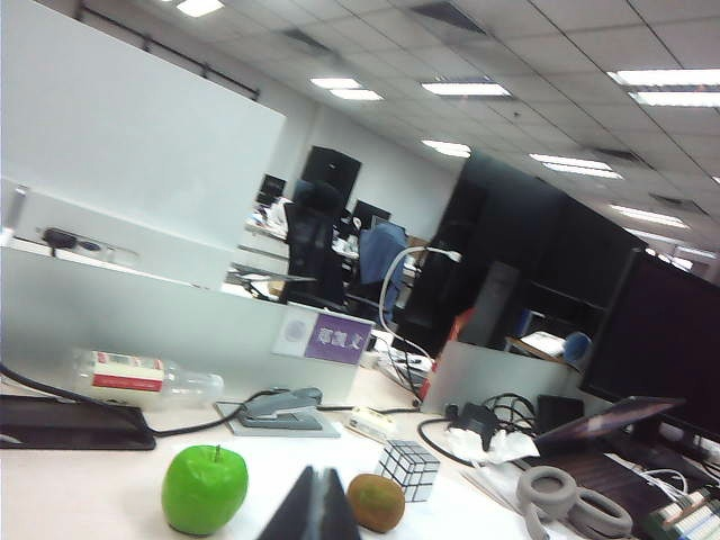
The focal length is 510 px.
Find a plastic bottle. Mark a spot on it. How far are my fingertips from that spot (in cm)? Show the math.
Where the fingertips would meet: at (319, 476), depth ≈ 9.5 cm
Plastic bottle: at (149, 383), depth ≈ 65.4 cm
Ahead = object depth − fingertip depth = 65.4 − 9.5 = 55.9 cm
Right of the fingertips ≈ -27.2 cm
Down from the fingertips ≈ 10.5 cm
Total distance = √(ahead² + right² + down²) = √(55.9² + (-27.2)² + 10.5²) = 63.0 cm
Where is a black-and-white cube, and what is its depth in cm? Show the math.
Location: (408, 464)
Edge pixels: (379, 460), (433, 479)
Apparent span = √((433 − 379)² + (479 − 460)²) = 57 px
Real span ≈ 7.7 cm
Depth = focal length × real span / apparent span = 510 × 7.7 / 57 = 68.9 cm
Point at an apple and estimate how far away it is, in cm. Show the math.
Location: (206, 477)
Edge pixels: (165, 480), (243, 499)
Apparent span = √((243 − 165)² + (499 − 480)²) = 80 px
Real span ≈ 7.5 cm
Depth = focal length × real span / apparent span = 510 × 7.5 / 80 = 47.8 cm
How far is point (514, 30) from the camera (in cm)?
398.6
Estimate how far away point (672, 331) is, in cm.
126.7
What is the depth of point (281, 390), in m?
0.845
